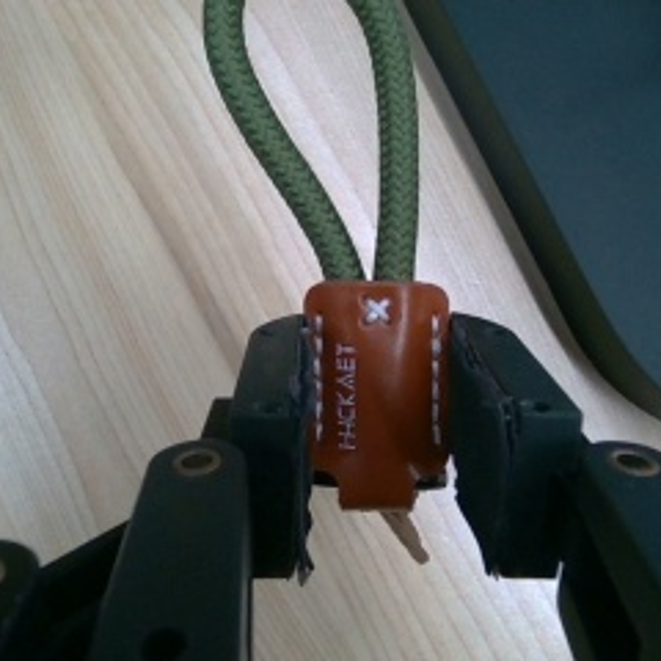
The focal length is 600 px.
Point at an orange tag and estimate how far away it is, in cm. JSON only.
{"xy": [378, 323], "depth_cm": 9.4}
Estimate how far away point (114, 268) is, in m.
0.228
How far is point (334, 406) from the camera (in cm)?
9.6
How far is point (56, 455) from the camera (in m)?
0.220
